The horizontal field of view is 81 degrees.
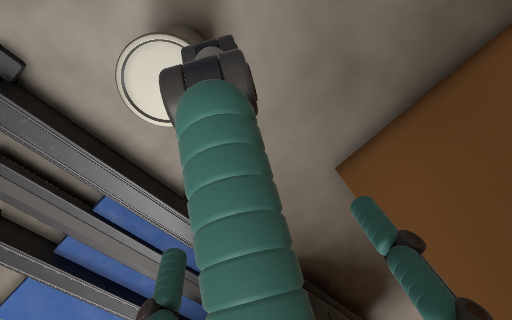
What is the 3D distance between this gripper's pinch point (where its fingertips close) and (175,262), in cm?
6.6

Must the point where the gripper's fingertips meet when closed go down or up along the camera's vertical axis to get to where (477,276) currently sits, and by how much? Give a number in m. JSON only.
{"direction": "down", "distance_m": 0.083}

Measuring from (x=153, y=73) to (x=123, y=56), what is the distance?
0.088ft

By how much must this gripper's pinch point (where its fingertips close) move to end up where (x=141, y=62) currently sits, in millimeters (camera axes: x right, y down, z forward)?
(-98, -99, 84)

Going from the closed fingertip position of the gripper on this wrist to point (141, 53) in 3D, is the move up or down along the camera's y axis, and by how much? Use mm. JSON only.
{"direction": "up", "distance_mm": 106}

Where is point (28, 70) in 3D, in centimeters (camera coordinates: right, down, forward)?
(-27.3, -10.7, 35.8)

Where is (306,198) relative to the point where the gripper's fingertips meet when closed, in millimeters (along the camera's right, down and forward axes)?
(85, 50, 322)

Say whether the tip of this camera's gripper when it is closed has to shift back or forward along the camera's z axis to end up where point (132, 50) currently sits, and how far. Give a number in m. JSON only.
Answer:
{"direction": "forward", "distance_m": 0.077}

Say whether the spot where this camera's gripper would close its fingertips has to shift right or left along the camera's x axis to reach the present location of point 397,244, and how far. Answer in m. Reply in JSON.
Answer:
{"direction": "right", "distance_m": 0.074}

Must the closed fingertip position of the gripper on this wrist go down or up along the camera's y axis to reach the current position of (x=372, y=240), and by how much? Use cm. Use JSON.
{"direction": "down", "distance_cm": 3.0}

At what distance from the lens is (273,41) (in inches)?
14.80

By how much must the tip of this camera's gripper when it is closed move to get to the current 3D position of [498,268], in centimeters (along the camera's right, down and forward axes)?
(19.9, 7.4, 6.8)

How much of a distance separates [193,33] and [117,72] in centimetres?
11.8

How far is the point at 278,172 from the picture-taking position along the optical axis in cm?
46.7

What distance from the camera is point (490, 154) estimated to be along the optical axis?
0.307m

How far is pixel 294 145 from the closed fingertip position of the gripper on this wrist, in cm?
28.2

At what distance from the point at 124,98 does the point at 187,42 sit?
7.7 centimetres

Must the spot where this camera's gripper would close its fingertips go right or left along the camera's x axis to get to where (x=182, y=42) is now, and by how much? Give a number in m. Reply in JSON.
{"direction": "left", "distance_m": 0.062}

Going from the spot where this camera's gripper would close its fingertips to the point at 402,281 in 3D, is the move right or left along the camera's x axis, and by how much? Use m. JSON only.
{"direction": "right", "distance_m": 0.069}

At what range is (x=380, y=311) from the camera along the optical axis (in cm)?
67.1
